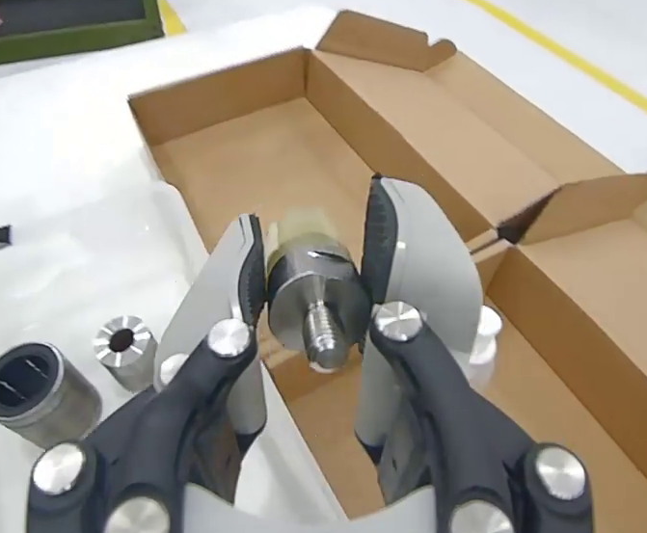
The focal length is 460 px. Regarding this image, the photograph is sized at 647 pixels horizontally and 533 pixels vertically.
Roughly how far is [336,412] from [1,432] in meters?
0.239

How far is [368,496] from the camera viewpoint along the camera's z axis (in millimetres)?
318

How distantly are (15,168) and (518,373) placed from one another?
21.11 inches

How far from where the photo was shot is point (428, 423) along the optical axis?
0.078 meters

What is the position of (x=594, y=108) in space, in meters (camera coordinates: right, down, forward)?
(0.978, -0.569, 1.596)

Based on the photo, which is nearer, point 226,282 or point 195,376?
point 195,376

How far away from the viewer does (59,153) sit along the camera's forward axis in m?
0.502

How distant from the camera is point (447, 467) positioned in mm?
69

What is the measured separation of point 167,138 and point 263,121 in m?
0.110

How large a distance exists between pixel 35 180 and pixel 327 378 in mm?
373

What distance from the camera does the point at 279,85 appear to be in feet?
1.737

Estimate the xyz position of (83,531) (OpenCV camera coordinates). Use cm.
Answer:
(-3.4, 3.7, 6.7)

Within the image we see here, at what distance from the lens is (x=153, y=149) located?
49.7 cm

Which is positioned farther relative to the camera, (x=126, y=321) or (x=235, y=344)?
(x=126, y=321)

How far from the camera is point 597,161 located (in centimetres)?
50.9

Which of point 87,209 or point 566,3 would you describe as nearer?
point 87,209

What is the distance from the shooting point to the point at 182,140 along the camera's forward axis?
0.508m
